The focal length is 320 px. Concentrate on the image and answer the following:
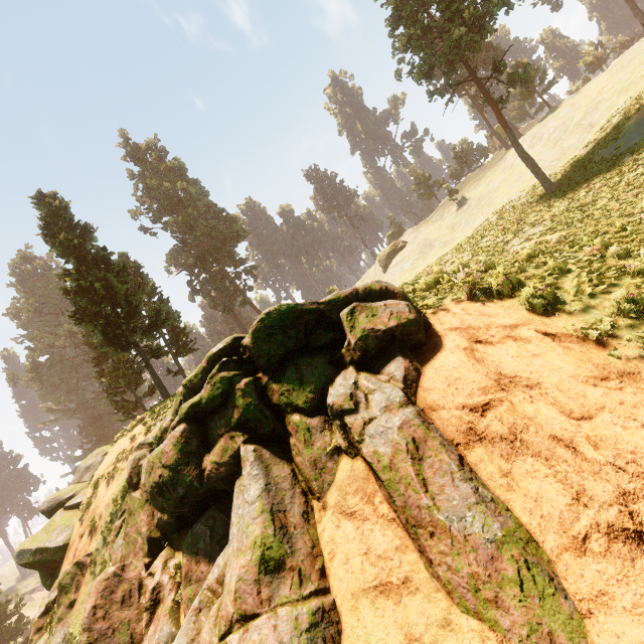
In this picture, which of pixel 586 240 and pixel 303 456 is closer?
pixel 303 456

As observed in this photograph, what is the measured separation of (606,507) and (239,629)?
5.20m

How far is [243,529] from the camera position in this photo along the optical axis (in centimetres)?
576

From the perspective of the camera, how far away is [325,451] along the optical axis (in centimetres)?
633

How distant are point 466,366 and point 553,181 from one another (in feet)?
100

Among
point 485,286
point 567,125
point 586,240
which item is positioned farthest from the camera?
point 567,125

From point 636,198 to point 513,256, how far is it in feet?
24.7

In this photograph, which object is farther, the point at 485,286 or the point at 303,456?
the point at 485,286

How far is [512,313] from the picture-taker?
693cm

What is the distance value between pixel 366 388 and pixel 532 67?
60.7m

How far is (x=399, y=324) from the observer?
6.72m

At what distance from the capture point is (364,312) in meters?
7.02

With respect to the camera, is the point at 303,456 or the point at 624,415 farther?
the point at 303,456

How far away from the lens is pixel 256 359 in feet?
24.8

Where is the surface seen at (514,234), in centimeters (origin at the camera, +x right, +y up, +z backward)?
(1168, 528, -1952)

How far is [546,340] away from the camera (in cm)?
593

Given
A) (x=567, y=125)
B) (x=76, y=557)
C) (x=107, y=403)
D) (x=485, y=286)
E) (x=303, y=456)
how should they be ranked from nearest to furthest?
(x=303, y=456) → (x=485, y=286) → (x=76, y=557) → (x=567, y=125) → (x=107, y=403)

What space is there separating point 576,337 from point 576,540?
3356 millimetres

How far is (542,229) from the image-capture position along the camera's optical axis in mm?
17766

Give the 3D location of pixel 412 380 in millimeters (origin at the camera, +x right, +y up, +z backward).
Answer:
(1728, -1130, -6180)

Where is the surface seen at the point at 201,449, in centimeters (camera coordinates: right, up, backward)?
(-294, -311, -787)

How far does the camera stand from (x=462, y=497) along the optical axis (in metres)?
4.47

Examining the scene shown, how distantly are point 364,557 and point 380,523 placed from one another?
55cm
